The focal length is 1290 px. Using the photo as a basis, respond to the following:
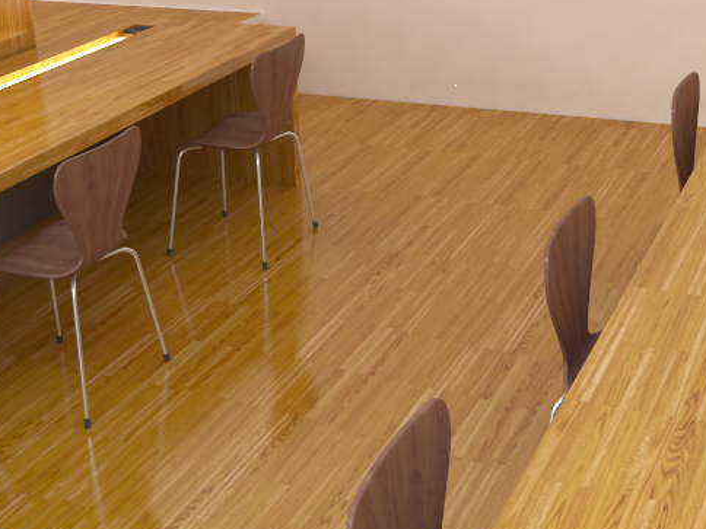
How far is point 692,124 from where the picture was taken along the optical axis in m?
3.69

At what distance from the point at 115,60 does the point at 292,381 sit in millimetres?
1491

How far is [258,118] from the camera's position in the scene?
14.7 feet

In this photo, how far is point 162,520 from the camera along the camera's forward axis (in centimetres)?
287

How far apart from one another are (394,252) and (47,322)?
1184mm

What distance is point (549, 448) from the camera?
1.96 m

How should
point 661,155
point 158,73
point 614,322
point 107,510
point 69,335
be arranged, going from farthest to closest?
point 661,155, point 158,73, point 69,335, point 107,510, point 614,322

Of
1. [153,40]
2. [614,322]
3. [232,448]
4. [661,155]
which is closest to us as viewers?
[614,322]

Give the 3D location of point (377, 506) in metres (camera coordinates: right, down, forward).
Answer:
(0.03, 0.33, 1.74)

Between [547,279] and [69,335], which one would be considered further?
[69,335]

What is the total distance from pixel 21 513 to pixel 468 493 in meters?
1.03

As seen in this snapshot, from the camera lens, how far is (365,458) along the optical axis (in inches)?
123

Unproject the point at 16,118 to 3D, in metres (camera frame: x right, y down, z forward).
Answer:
(-0.98, -0.42, 3.75)

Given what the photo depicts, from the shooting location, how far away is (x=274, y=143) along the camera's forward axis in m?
4.98

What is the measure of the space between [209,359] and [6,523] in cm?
91

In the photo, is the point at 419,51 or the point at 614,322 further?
the point at 419,51

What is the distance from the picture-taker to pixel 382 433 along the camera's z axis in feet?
10.6

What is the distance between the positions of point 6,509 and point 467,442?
3.66 ft

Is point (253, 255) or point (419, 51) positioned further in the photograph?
point (419, 51)

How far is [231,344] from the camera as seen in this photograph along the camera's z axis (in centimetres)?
372

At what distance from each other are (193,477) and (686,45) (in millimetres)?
3381

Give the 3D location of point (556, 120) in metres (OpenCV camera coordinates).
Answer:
(0.89, -0.63, 5.78)

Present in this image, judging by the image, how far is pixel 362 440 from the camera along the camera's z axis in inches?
126
